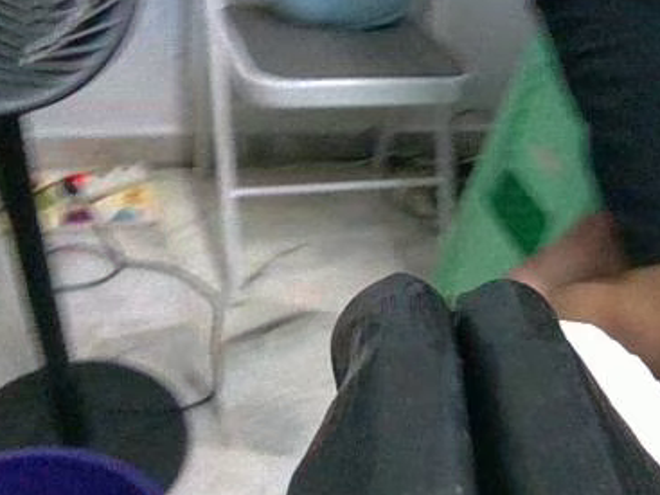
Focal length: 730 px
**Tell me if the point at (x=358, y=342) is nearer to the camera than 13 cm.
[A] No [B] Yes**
[B] Yes

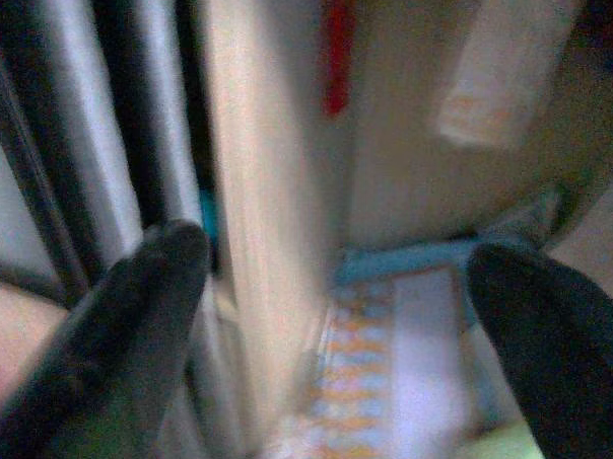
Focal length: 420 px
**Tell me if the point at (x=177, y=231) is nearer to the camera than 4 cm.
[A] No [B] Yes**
[A] No

